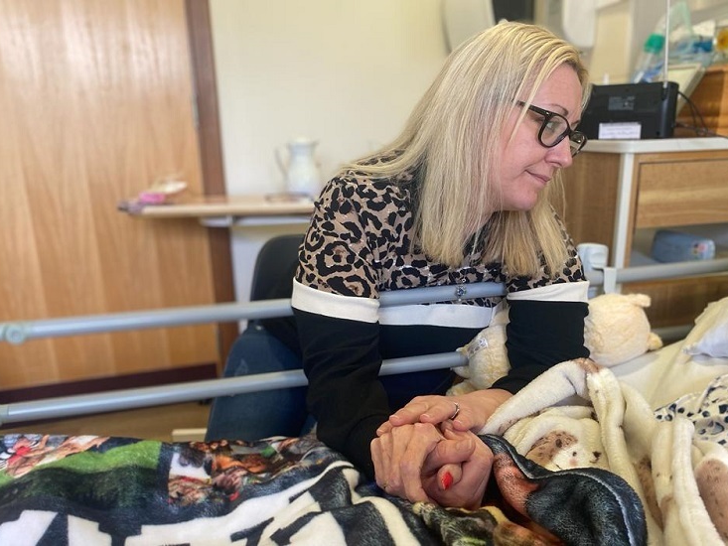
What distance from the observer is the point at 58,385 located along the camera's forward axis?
2.09m

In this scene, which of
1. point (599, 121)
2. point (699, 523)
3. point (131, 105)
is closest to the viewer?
point (699, 523)

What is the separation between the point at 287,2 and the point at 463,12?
61 cm

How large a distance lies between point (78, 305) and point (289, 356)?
128 centimetres

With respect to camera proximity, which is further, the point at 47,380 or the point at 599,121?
the point at 47,380

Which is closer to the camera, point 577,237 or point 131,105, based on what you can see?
point 577,237

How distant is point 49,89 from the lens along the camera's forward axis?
73.1 inches

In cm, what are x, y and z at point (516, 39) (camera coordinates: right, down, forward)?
(21, -32, 77)

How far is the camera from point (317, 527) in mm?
523

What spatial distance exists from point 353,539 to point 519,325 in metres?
0.48

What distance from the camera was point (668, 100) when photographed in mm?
1194

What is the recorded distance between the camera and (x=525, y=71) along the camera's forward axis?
2.46 feet

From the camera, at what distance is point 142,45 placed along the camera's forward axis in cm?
190

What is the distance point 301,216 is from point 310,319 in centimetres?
114

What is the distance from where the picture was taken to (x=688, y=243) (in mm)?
1336

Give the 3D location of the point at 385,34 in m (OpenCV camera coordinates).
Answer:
(0.08, -0.88, 2.06)

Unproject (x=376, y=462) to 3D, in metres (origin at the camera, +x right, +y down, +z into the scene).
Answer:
(0.01, 0.22, 0.64)

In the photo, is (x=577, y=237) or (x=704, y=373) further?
(x=577, y=237)

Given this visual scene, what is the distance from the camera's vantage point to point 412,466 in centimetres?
60

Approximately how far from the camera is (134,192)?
6.53ft

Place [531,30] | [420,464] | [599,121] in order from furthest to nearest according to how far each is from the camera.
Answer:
[599,121], [531,30], [420,464]

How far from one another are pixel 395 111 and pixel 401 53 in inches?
8.3

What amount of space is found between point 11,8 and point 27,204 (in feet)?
2.06
